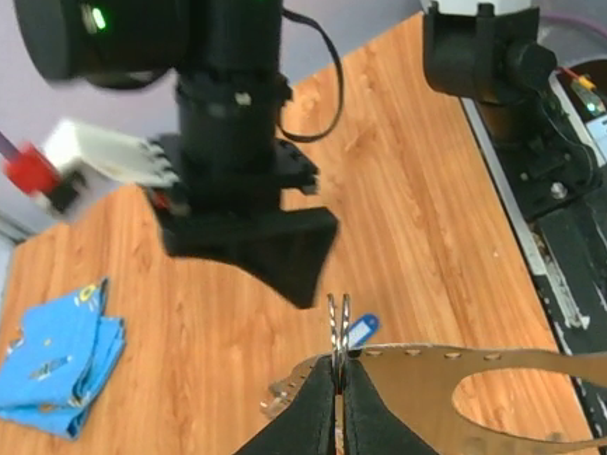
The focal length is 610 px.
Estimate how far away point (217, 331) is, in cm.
64.4
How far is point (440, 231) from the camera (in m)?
0.562
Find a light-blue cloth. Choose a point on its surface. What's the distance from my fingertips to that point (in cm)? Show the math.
Where the fingertips would meet: at (339, 368), depth ≈ 14.9 cm
Light-blue cloth: at (58, 364), depth ≈ 71.9 cm
Ahead = object depth - fingertip depth = 71.9 - 14.9 = 57.0 cm
Right of the fingertips ≈ -33.9 cm
Down from the fingertips ≈ 6.7 cm
Distance = sqrt(ahead^2 + right^2 + down^2) = sqrt(57.0^2 + (-33.9)^2 + 6.7^2) = 66.7 cm
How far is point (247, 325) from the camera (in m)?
0.627
